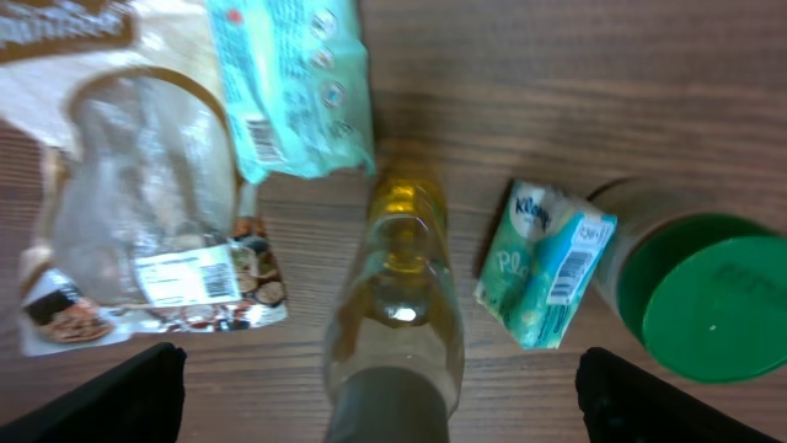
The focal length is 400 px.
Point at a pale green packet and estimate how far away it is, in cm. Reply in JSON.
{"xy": [290, 51], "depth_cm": 18.5}
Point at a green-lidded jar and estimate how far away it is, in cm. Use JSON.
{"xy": [690, 281], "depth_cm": 14.8}
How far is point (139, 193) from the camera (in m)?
0.202
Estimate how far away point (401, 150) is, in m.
0.222
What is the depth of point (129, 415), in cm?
7.2
